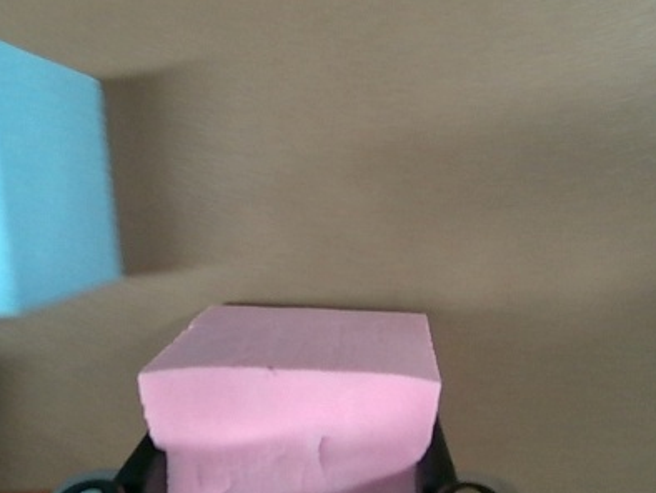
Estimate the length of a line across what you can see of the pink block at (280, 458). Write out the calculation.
Physical size ≈ 5.1 cm
Endpoints: (168, 458), (418, 458)
Apparent size = 418 − 168 = 250 px
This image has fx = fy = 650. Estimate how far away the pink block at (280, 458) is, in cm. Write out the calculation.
Depth = focal length × physical size / apparent size = 650 × 5.1 / 250 = 13.3 cm
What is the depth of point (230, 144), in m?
0.191
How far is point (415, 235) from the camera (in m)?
0.190
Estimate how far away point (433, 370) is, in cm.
13.4
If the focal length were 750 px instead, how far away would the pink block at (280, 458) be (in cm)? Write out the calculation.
Depth = focal length × physical size / apparent size = 750 × 5.1 / 250 = 15.3 cm
